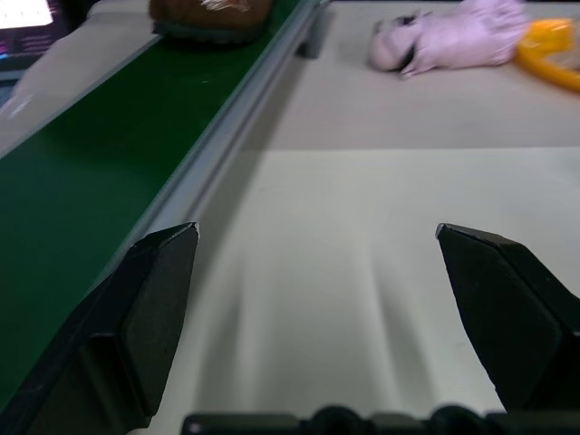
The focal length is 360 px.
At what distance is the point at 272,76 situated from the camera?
24.0 cm

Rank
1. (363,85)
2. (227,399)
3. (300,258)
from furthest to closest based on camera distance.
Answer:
(363,85) → (300,258) → (227,399)

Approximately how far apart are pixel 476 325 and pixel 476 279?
1.1 centimetres

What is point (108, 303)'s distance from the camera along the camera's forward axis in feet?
0.21

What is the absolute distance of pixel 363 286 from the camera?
189mm

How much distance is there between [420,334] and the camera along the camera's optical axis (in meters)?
0.17

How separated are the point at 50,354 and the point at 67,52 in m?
0.42

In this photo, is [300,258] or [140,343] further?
[300,258]

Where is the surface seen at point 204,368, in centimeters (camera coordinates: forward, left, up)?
(15.5, 3.7, -6.6)

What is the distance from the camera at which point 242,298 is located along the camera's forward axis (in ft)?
0.60

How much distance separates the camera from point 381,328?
0.17 metres

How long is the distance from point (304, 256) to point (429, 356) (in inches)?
3.17

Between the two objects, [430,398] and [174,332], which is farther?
[430,398]

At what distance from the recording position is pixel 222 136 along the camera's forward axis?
0.599 ft

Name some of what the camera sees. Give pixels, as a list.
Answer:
- shoe (209, 10)

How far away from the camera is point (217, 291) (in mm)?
184

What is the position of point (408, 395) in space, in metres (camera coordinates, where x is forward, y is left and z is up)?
(0.149, -0.050, -0.075)

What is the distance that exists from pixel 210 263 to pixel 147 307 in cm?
13.0
